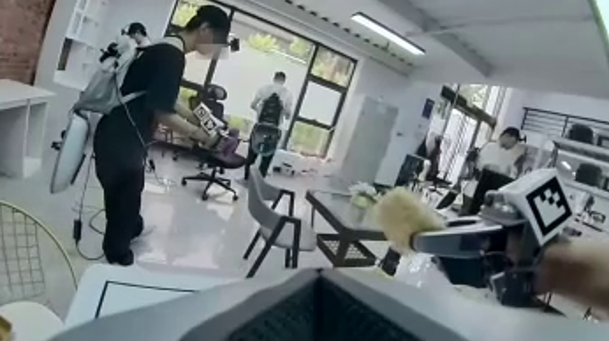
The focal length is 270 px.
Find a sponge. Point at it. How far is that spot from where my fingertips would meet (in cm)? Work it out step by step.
Where the fingertips would meet: at (334, 264), depth ≈ 11.0 cm
Sponge: at (402, 215), depth ≈ 29.8 cm
Ahead = object depth − fingertip depth = 29.8 − 11.0 = 18.8 cm
Right of the fingertips ≈ 9.2 cm
Down from the fingertips ≈ 3.2 cm
Straight-line distance = √(ahead² + right² + down²) = √(18.8² + 9.2² + 3.2²) = 21.2 cm
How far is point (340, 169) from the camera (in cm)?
453.9
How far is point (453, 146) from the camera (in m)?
4.41
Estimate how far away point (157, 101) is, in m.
1.03
